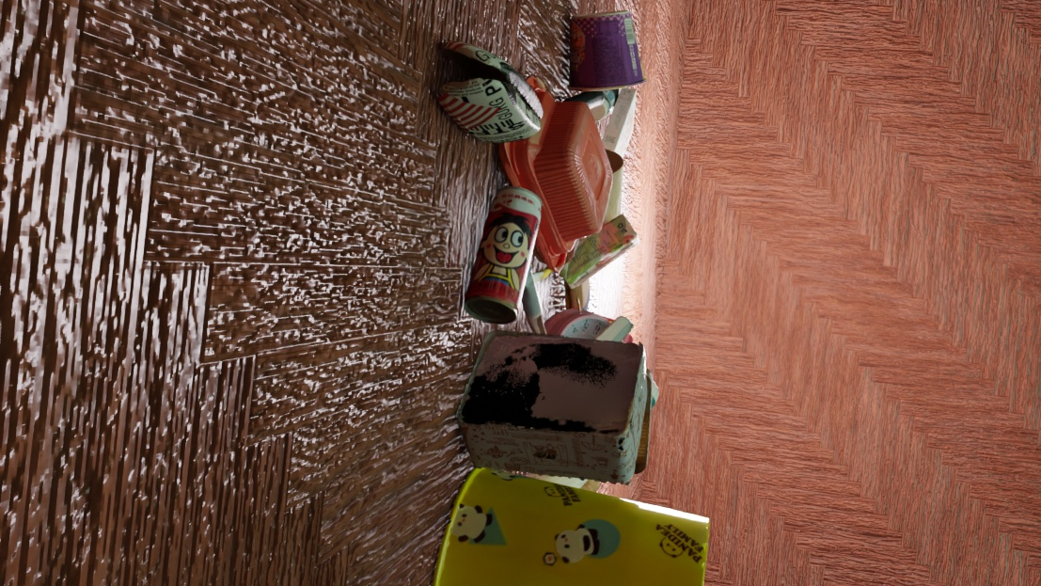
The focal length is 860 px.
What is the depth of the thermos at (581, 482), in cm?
119.1
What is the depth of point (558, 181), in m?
0.933
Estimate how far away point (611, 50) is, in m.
1.128
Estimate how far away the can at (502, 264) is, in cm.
86.1
